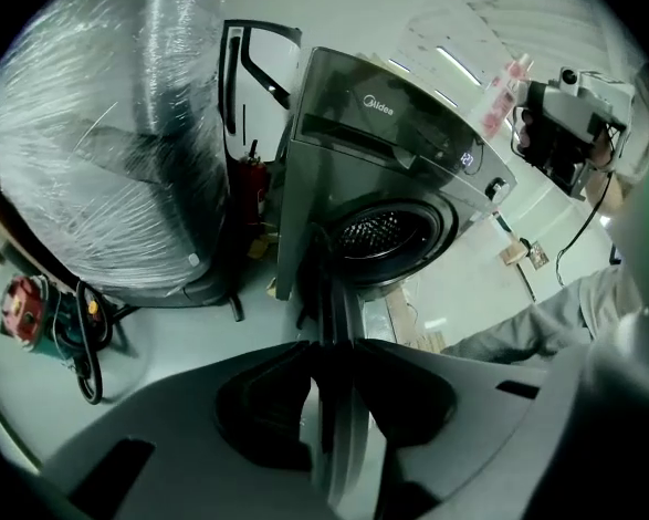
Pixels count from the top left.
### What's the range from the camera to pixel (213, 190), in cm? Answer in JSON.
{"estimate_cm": 48.5}

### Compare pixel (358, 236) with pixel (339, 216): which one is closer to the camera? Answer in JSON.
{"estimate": "pixel (339, 216)"}

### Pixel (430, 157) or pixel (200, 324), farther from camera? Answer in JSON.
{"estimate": "pixel (200, 324)"}

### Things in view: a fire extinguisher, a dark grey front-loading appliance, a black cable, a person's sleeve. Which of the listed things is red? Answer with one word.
Extinguisher

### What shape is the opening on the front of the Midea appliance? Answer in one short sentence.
The opening is round.

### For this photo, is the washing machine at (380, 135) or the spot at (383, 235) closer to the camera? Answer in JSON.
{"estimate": "washing machine"}

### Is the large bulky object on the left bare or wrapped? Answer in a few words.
Wrapped in clear plastic

